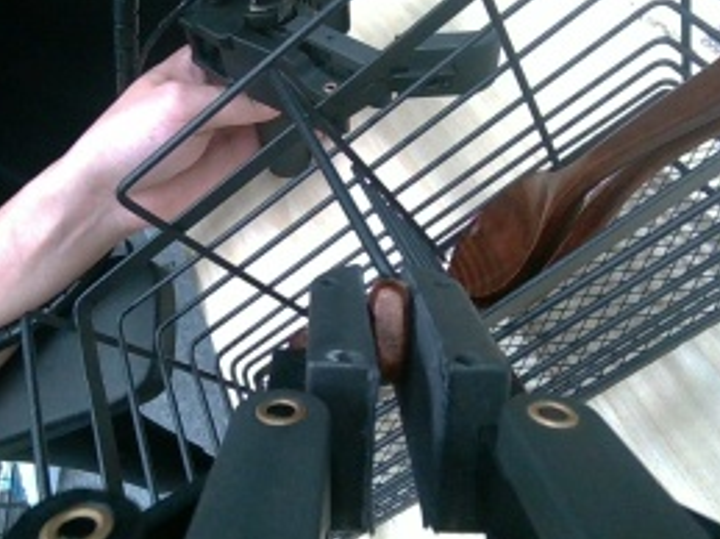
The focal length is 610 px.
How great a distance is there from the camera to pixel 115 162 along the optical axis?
26.7 cm

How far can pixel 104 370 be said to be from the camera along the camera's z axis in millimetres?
301

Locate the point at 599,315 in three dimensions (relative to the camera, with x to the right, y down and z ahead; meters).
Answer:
(0.090, 0.017, 0.235)

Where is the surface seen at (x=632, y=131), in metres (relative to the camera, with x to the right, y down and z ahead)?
(0.064, -0.032, 0.147)

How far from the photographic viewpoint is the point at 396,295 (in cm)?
10.3

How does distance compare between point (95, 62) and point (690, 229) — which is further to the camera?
point (95, 62)

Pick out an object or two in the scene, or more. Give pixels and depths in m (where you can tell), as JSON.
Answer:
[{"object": "basket", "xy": [596, 282]}, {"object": "brown wooden utensil", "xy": [390, 326], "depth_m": 0.099}]

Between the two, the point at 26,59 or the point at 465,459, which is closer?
the point at 465,459

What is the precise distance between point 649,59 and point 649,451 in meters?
0.162

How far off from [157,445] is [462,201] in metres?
0.346

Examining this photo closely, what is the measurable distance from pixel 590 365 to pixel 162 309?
0.207m

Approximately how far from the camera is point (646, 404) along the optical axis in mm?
220

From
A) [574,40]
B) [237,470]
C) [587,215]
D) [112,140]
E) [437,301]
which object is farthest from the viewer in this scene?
[574,40]

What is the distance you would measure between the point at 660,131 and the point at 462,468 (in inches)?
3.88

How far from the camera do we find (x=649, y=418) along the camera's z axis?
0.218 m

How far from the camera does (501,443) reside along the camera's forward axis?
70mm

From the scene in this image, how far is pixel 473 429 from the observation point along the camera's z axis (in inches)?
3.01

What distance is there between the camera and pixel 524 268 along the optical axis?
0.639 ft
